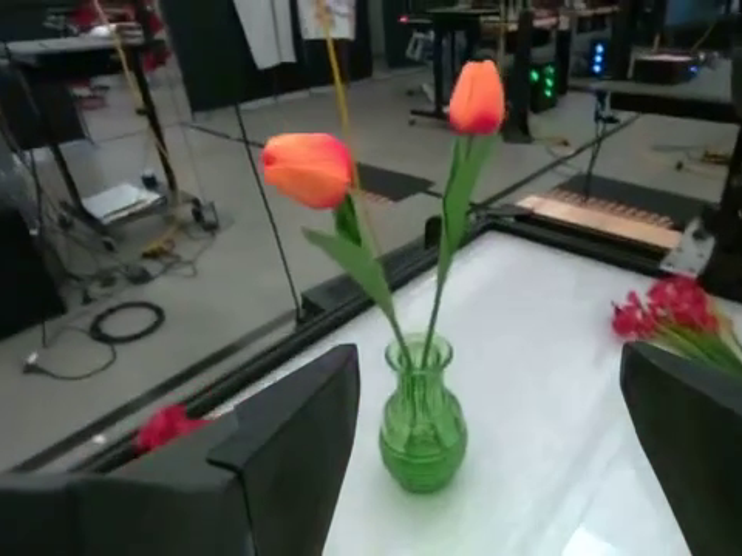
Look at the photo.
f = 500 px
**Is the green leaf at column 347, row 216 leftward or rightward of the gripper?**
Left

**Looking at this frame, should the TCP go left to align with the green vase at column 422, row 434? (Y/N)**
Y

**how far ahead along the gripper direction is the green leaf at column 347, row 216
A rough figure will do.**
7 in

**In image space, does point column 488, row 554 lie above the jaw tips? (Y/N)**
N

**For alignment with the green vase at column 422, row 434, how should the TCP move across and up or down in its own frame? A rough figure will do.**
Left: 1 in, down: 7 in

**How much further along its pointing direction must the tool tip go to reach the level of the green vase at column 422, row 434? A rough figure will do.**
9 in

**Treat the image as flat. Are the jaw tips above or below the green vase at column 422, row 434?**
Above

